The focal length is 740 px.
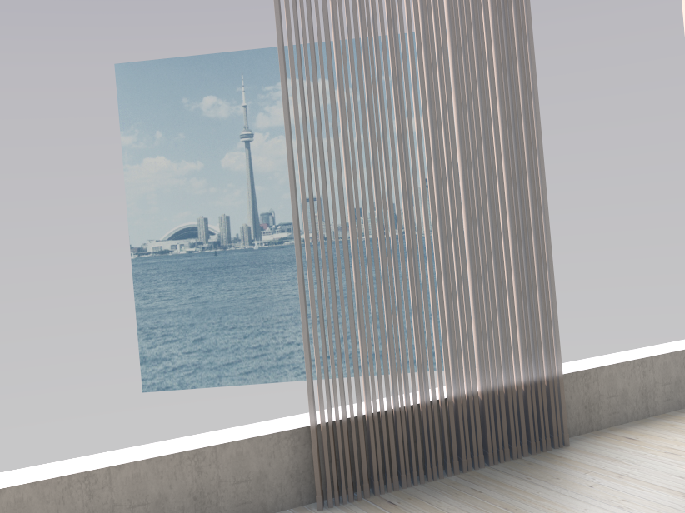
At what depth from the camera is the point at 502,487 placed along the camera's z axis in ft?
8.30

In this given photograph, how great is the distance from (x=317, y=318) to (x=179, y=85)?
12.0 meters

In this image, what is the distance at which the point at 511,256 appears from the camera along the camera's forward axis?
290cm

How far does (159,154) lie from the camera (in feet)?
107

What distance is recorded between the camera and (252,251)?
32.4m

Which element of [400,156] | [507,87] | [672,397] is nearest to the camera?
[400,156]

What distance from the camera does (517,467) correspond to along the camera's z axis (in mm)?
2728

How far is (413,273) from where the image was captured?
2637 millimetres

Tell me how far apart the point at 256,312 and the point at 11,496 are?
1203 inches

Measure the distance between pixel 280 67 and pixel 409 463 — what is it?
1471 millimetres

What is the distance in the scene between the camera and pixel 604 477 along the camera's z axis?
255cm

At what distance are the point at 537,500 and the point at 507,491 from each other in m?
0.13

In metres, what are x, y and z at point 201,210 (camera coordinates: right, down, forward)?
(-6.24, -2.05, 32.47)

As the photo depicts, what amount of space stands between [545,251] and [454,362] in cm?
60

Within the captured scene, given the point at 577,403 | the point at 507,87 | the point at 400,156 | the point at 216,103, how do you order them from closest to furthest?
the point at 400,156, the point at 507,87, the point at 577,403, the point at 216,103

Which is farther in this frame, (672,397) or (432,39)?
(672,397)

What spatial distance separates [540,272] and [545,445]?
67 centimetres

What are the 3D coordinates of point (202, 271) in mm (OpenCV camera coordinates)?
(-6210, 677, 32531)

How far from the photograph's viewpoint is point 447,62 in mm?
2731

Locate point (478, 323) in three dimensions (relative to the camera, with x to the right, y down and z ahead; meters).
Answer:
(0.50, 0.25, 2.76)

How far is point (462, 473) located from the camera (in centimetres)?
271

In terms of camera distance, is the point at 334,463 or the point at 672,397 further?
the point at 672,397

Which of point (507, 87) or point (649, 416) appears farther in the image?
point (649, 416)
